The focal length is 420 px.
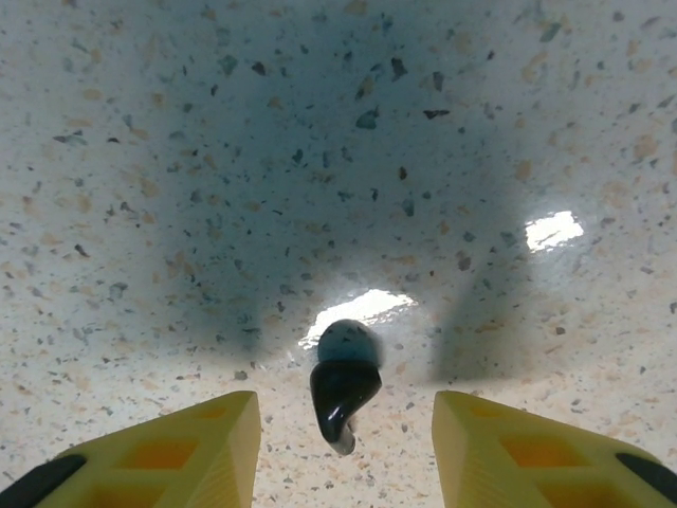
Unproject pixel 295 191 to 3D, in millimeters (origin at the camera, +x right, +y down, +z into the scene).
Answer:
(-9, -13, 82)

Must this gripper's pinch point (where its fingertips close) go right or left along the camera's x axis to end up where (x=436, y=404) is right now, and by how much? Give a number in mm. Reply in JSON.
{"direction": "right", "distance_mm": 20}

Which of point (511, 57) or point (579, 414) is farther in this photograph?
point (579, 414)

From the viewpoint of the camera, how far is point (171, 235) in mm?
90

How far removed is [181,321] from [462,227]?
0.069m

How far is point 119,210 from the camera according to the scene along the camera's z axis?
8.8cm

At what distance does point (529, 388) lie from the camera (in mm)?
97

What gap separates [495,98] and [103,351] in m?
0.109

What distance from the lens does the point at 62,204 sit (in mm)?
89

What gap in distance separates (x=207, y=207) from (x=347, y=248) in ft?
0.099

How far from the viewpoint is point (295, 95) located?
7.4cm

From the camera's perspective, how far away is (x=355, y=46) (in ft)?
0.227

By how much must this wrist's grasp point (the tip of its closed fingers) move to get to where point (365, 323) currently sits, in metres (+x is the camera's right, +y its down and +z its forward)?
(0.004, -0.020, 0.001)

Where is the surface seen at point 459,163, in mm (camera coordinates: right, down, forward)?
(22, -17, 76)

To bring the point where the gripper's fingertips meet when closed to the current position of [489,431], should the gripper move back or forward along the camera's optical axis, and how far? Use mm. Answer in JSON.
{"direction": "back", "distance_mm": 22}

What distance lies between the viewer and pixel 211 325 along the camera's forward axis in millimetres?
100

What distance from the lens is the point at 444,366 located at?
9.7cm

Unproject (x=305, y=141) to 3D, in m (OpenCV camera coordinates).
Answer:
(-0.006, -0.022, 0.077)

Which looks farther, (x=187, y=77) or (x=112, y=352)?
(x=112, y=352)

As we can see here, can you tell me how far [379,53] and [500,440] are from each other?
0.224 ft

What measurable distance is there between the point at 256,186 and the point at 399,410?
65 millimetres

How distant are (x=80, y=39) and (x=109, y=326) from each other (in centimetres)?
6.5

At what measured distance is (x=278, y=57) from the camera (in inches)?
2.81

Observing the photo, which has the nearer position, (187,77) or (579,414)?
(187,77)

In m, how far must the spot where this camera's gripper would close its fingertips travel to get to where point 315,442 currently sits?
0.028
